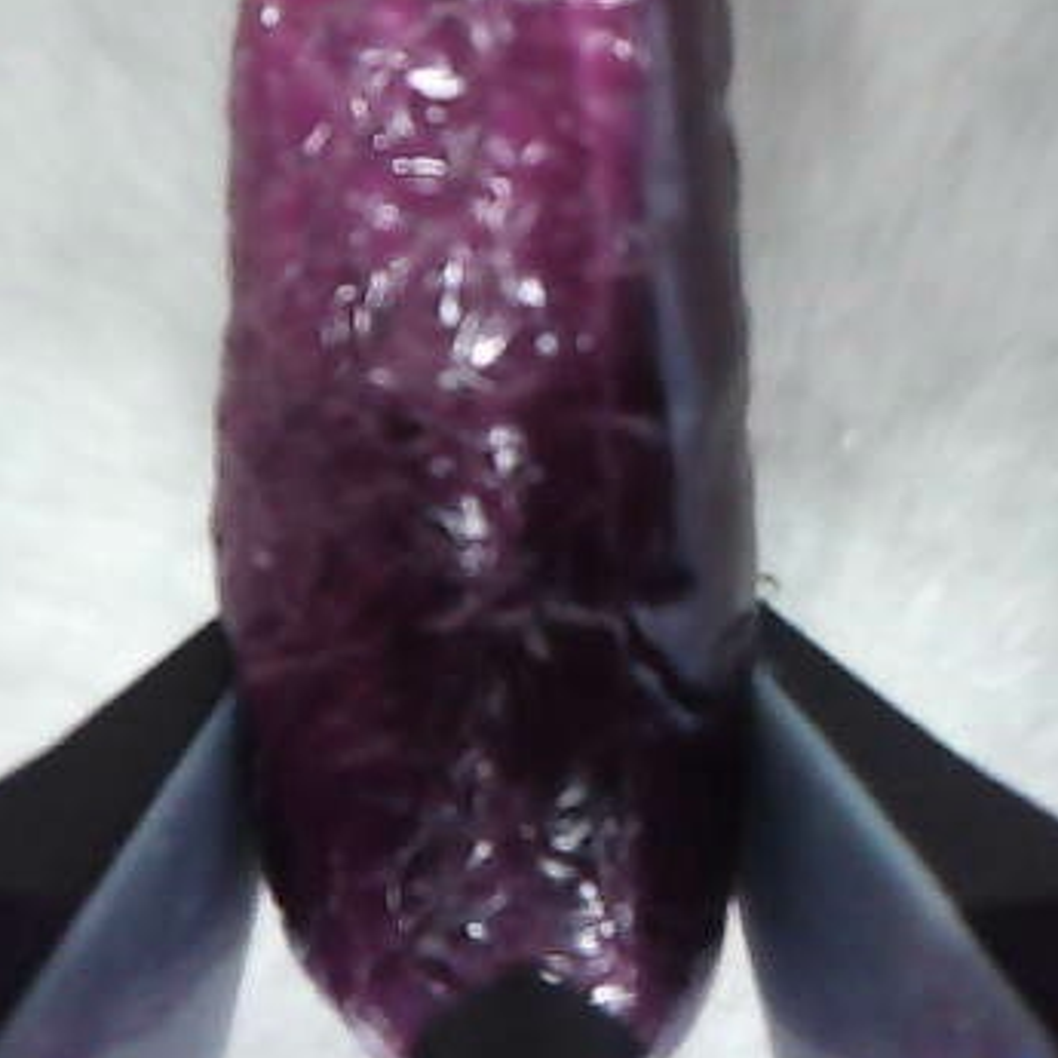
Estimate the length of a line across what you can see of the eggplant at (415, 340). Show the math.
Actual size ≈ 3.8 cm
Opposite edges: (225, 346), (744, 331)
Size in pixels = √((744 - 225)² + (346 - 331)²) = 519 px
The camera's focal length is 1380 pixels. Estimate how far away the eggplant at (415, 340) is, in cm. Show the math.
Depth = focal length · actual size / size in pixels = 1380 · 3.8 / 519 = 10.1 cm
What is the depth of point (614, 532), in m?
0.095
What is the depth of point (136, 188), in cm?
16.3
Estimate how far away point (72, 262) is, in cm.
16.5
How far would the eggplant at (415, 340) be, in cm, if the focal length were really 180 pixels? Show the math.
Depth = focal length · actual size / size in pixels = 180 · 3.8 / 519 = 1.3 cm
